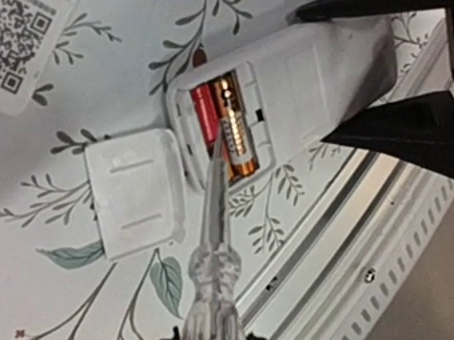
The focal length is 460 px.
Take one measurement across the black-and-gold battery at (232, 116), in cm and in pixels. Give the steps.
Physical span ≈ 4.3 cm
Edge pixels: (222, 76), (247, 176)
Span in pixels = √((247 - 222)² + (176 - 76)²) = 103 px
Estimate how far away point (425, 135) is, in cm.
18.4
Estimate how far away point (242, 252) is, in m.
0.210
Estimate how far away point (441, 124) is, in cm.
18.9
